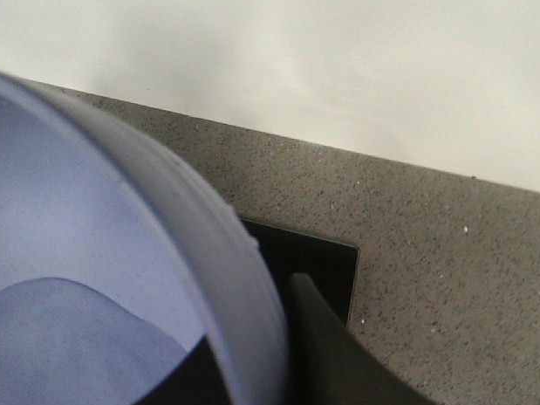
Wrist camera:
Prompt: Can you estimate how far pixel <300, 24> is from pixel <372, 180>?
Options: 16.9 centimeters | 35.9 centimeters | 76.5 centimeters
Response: 16.9 centimeters

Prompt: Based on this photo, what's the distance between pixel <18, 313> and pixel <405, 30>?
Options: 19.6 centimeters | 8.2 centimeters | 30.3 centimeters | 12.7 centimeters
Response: 30.3 centimeters

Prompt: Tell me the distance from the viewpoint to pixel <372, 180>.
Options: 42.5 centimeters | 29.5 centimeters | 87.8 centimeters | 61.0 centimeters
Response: 42.5 centimeters

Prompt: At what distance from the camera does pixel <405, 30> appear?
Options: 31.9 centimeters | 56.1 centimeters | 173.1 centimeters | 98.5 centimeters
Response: 31.9 centimeters

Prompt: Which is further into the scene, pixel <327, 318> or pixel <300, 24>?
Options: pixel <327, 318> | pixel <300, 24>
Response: pixel <300, 24>

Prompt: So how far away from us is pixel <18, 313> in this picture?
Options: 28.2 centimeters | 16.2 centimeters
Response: 16.2 centimeters

